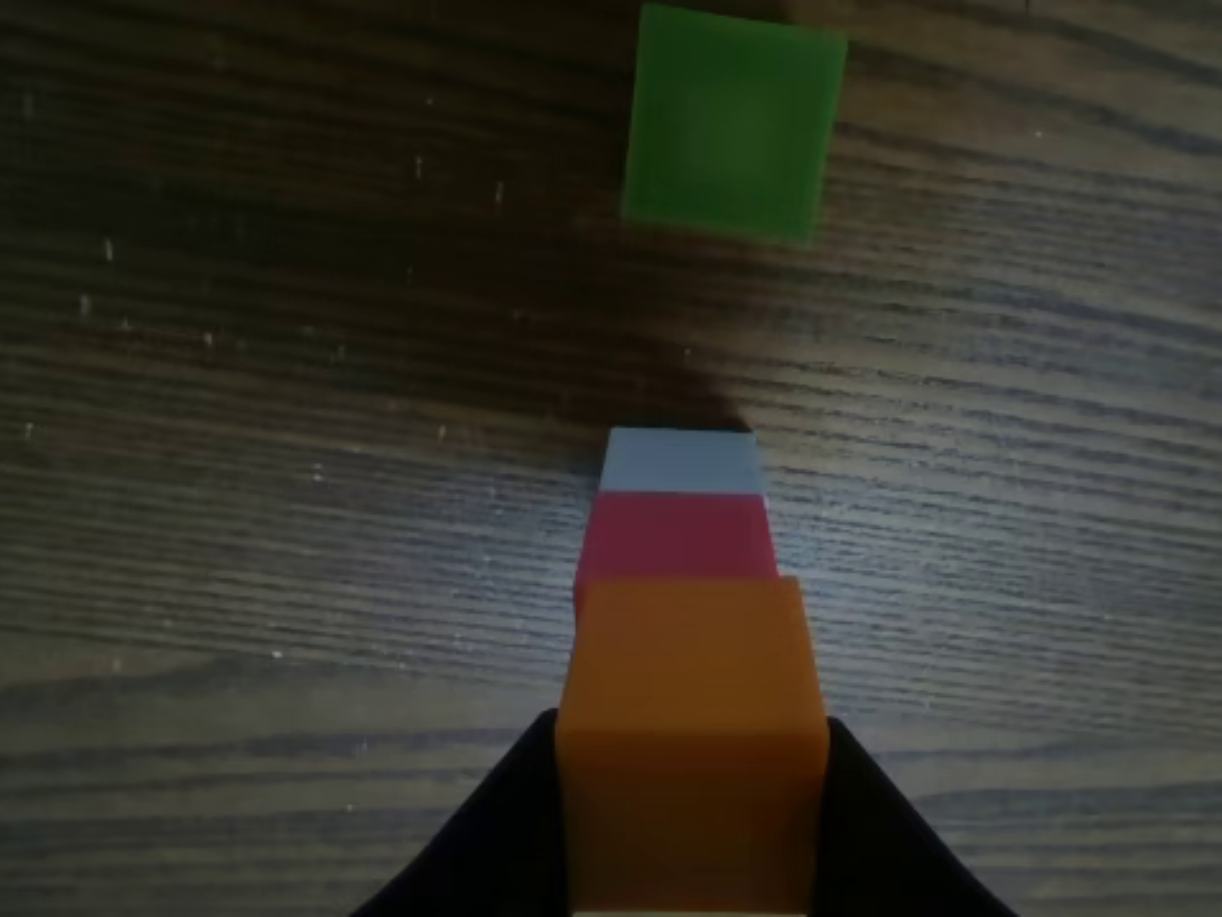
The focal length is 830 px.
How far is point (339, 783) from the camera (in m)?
0.180
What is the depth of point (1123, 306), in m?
0.143
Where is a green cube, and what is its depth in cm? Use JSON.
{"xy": [729, 174], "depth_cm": 11.2}
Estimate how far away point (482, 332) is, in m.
0.142
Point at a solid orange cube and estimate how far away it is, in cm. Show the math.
Pixel: (693, 722)
Endpoints: (558, 746), (826, 746)
Span in the image = 826 − 558 = 268 px
Real span ≈ 2.6 cm
Distance = focal length × real span / span in the image = 830 × 2.6 / 268 = 8.1 cm
